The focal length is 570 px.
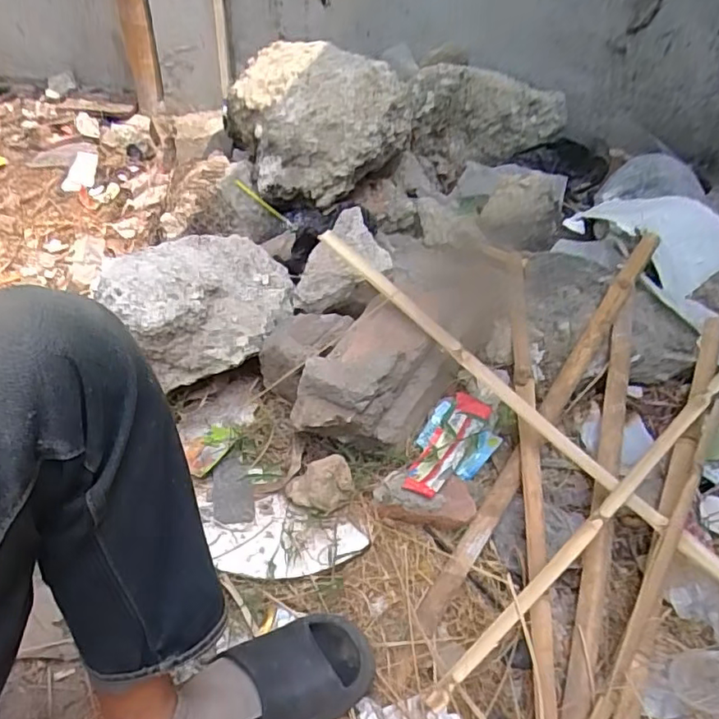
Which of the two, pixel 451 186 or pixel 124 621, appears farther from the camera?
pixel 451 186

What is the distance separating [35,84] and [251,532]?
1474 mm

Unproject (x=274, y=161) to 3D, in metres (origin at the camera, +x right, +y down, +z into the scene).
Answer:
(-0.166, -0.360, 1.104)

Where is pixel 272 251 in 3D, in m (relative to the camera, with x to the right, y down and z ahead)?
(-0.174, -0.201, 1.123)

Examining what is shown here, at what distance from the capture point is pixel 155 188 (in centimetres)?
130.1

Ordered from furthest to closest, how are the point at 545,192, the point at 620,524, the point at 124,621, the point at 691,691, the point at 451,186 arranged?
the point at 451,186, the point at 545,192, the point at 620,524, the point at 691,691, the point at 124,621

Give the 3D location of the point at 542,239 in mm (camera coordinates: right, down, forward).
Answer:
(333, -214, 1166)

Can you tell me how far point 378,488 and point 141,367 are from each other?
0.474m

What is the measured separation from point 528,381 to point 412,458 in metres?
0.207

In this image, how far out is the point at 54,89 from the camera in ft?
5.050

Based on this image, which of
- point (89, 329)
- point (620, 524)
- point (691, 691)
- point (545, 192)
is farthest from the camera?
point (545, 192)

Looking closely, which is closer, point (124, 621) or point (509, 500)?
point (124, 621)

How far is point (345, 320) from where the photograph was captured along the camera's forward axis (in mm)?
903

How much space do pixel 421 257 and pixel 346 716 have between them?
2.626ft

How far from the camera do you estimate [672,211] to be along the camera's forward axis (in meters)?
1.180

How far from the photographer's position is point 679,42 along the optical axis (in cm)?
127.8

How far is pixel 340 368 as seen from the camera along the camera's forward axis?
81.7 cm

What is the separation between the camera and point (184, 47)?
1.410 metres

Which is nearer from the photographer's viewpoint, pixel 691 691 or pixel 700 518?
pixel 691 691

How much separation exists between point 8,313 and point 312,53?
104.9cm

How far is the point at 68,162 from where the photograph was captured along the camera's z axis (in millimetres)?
1392

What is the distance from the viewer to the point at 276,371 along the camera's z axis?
892mm

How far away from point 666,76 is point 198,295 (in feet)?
3.490
